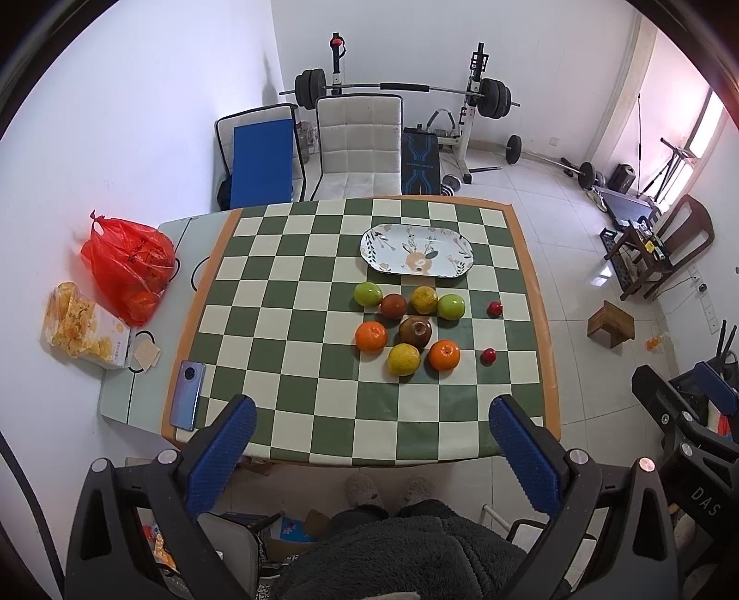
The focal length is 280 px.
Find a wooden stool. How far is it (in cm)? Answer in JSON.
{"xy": [610, 323], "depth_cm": 116.9}
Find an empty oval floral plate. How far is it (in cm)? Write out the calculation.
Pixel: (417, 250)
Edges: (359, 245), (473, 255)
Size in pixels = √((473 − 359)² + (255 − 245)²) = 114 px
Real size ≈ 28.1 cm
Depth = focal length × real size ÷ size in pixels = 280 × 28.1 ÷ 114 = 69.0 cm
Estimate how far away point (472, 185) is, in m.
1.927
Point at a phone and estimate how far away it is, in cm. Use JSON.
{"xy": [187, 395], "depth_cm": 51.0}
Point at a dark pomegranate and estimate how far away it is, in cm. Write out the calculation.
Pixel: (414, 331)
Edges: (401, 323), (430, 337)
Size in pixels = √((430 − 401)² + (337 − 323)²) = 32 px
Real size ≈ 6.3 cm
Depth = focal length × real size ÷ size in pixels = 280 × 6.3 ÷ 32 = 55.1 cm
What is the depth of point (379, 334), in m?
0.543
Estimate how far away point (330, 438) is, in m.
0.490
